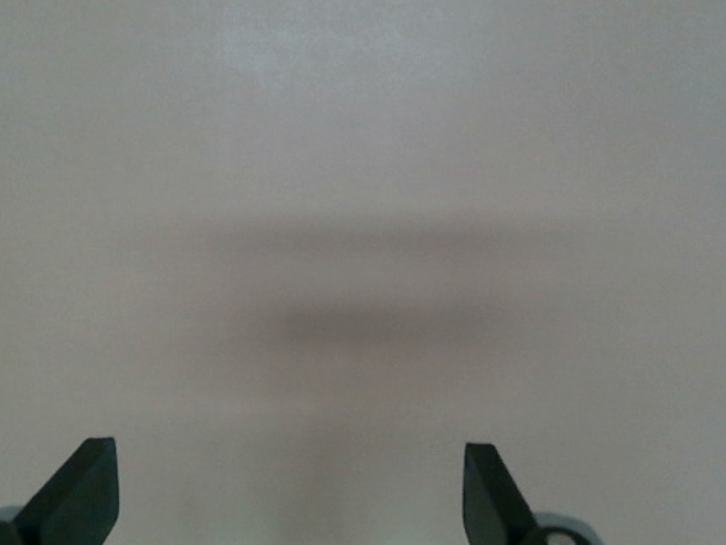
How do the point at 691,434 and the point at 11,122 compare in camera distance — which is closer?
the point at 11,122

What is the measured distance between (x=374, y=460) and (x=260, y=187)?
0.317 m

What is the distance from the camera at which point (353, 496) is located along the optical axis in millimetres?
660

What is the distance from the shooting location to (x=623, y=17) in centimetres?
53.4

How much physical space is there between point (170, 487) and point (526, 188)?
0.495m

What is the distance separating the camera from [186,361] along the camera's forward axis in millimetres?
613

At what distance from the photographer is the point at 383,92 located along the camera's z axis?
54.6cm

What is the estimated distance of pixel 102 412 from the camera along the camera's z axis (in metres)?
0.627

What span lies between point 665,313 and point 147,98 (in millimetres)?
555

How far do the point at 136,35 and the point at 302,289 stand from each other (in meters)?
0.288

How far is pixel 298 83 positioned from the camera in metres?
0.542

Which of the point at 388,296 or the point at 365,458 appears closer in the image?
the point at 388,296

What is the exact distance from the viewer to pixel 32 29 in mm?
521

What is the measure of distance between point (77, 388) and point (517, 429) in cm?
47.0

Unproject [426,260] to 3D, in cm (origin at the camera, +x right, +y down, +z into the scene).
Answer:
(6.2, -1.3, 59.0)

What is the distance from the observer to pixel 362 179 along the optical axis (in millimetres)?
567

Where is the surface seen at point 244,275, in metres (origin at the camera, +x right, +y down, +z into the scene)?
(-0.119, 0.003, 0.590)

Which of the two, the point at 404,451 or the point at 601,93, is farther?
the point at 404,451

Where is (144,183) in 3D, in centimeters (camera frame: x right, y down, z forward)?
(-21.4, -8.6, 56.3)

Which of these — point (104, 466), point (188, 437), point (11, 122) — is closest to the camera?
point (104, 466)

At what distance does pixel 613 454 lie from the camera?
65.2 cm

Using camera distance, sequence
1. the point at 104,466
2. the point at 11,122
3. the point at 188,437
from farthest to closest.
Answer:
the point at 188,437 > the point at 11,122 > the point at 104,466

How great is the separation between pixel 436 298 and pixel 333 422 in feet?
0.568
